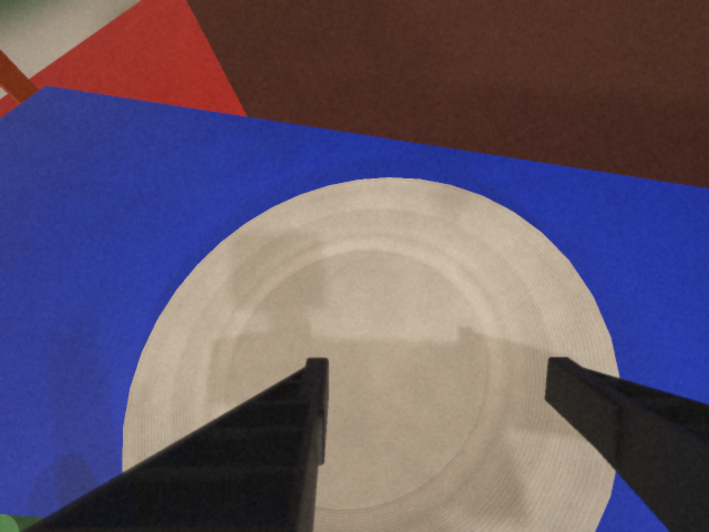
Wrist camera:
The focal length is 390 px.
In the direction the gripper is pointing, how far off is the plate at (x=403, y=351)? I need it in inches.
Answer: 3.6
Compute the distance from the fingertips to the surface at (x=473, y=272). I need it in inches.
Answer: 4.7
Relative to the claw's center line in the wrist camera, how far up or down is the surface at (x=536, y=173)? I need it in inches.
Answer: up by 3.0
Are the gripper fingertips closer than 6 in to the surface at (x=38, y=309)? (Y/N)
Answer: N
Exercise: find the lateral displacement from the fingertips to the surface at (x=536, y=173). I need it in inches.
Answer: right by 4.2
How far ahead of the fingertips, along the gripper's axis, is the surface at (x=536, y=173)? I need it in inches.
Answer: 6.3
